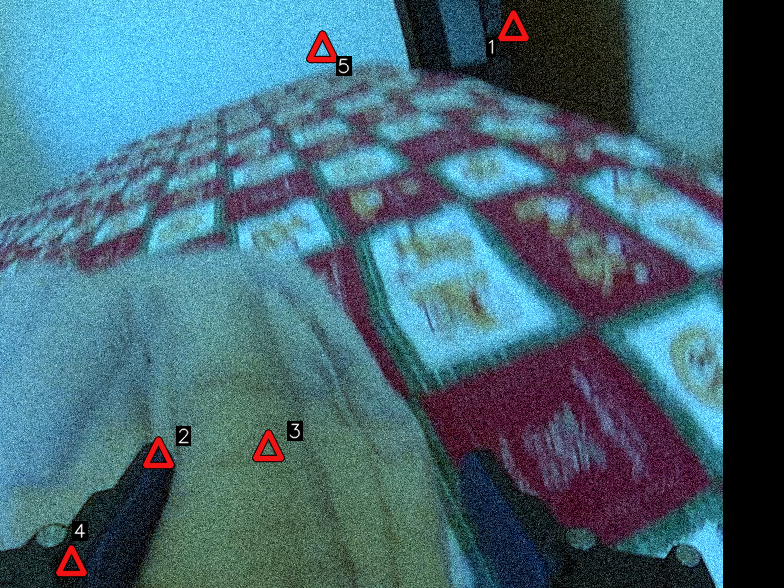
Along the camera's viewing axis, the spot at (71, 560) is 5.4 cm out.
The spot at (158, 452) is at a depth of 9.5 cm.
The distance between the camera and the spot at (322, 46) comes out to 191.0 cm.
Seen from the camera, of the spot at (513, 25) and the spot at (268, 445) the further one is the spot at (513, 25).
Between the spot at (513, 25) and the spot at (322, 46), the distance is 126.6 cm.
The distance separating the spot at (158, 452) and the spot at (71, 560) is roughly 4.3 cm.
